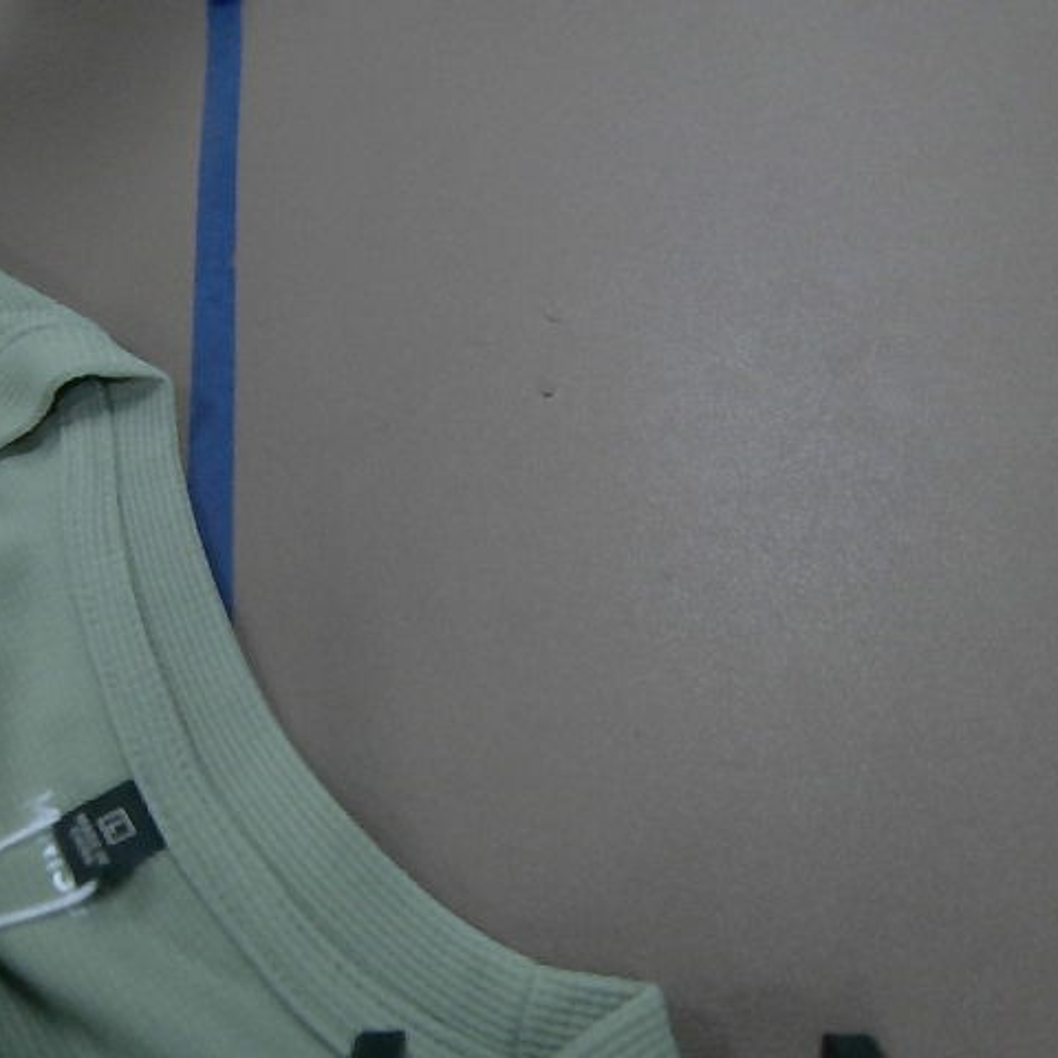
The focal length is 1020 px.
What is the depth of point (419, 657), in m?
0.195
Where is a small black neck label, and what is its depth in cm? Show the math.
Pixel: (109, 836)
Opposite edges: (89, 800), (126, 875)
Size in pixels = √((126 - 89)² + (875 - 800)²) = 84 px
Real size ≈ 1.6 cm
Depth = focal length × real size / size in pixels = 1020 × 1.6 / 84 = 19.4 cm
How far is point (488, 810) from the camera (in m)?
0.179
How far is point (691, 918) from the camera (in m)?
0.168
